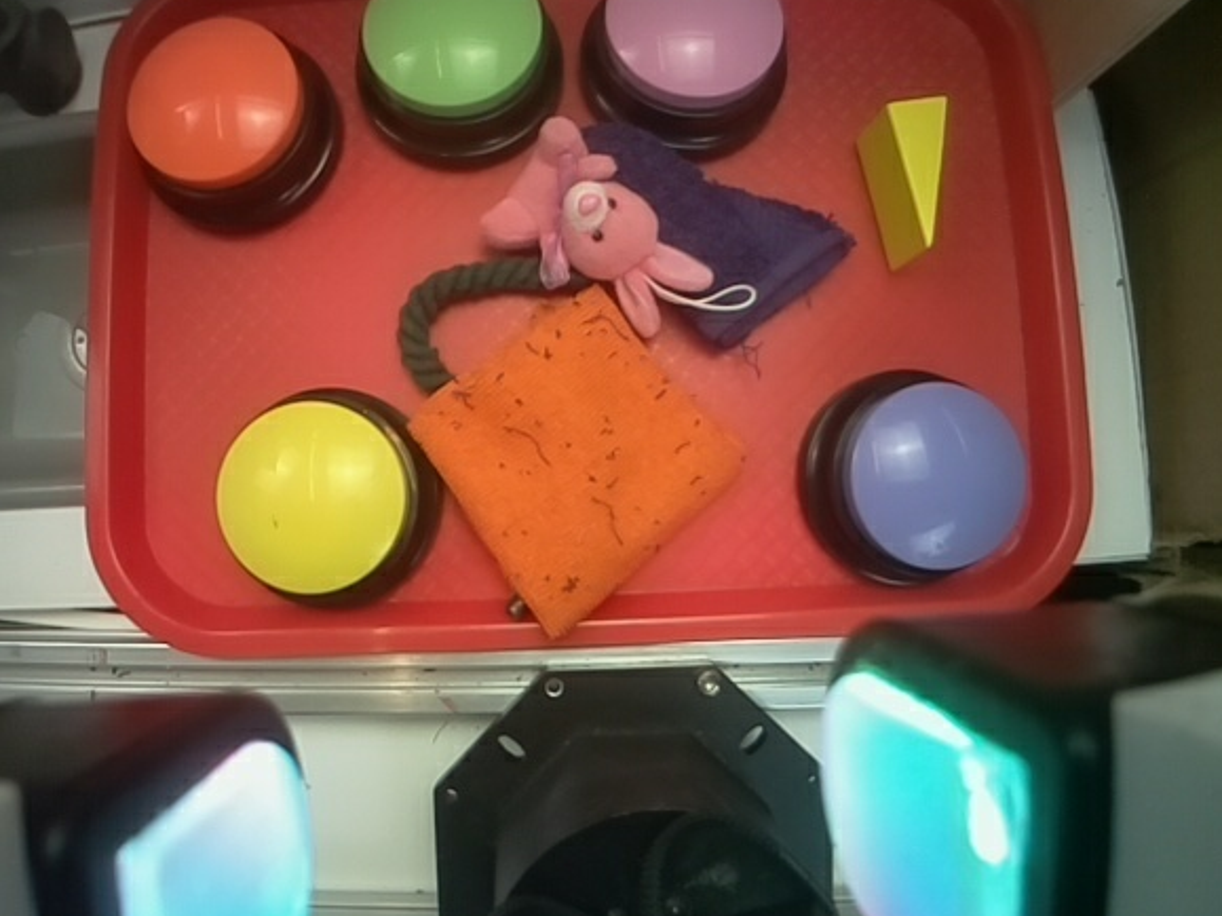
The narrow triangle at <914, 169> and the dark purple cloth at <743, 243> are 3 inches apart.
